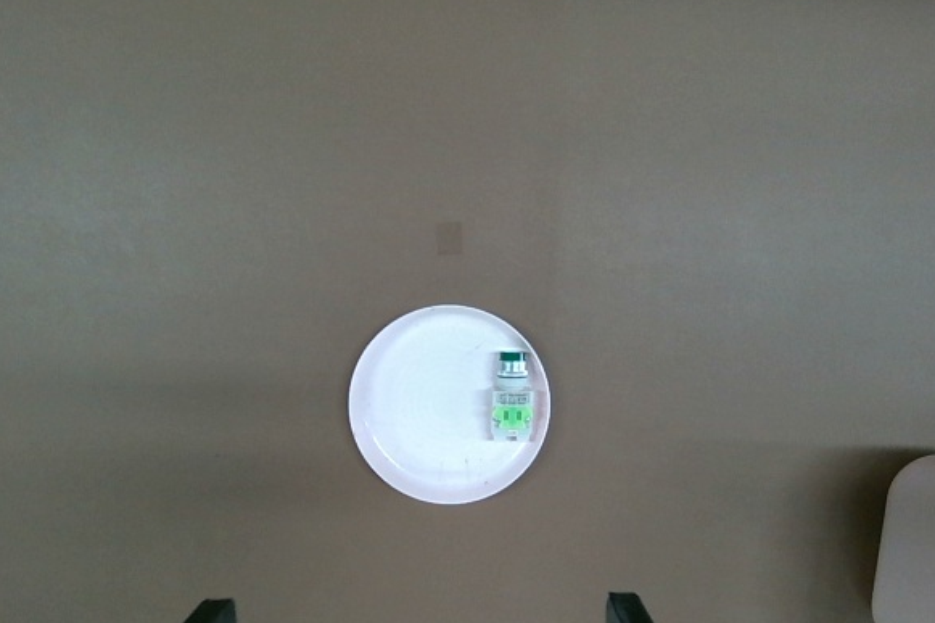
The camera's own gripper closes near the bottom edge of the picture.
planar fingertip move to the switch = Right 52 millimetres / up 0 millimetres
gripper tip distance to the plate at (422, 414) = 423 millimetres
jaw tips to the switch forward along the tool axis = 395 millimetres
